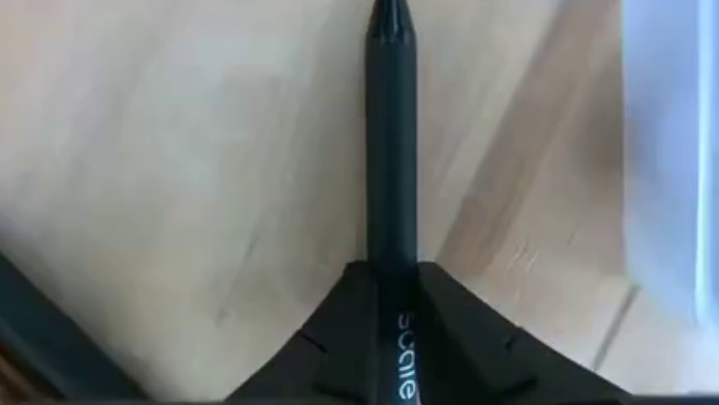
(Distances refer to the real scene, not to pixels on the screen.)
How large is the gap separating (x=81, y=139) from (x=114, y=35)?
0.78 inches

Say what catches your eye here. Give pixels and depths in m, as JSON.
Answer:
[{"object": "black pen", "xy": [389, 154], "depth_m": 0.095}]

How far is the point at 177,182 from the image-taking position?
10.0 centimetres

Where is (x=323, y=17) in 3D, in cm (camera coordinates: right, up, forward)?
(-0.7, 3.4, 9.8)

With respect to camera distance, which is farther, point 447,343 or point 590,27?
point 590,27

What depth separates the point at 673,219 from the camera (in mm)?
102

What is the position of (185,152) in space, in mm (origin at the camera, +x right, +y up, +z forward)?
(-32, 9, 99)

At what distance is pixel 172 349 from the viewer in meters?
0.104

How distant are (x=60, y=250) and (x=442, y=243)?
0.239 feet

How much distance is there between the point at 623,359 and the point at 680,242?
3.1cm

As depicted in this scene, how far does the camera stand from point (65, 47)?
95 millimetres

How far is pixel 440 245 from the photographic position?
0.351 feet

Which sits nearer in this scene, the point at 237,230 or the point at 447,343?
the point at 447,343

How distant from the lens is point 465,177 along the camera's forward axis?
10.5 centimetres

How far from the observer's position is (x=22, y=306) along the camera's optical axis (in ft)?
0.320

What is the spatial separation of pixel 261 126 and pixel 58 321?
2.08 inches

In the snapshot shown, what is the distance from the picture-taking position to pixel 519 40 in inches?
4.04

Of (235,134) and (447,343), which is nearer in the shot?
(447,343)
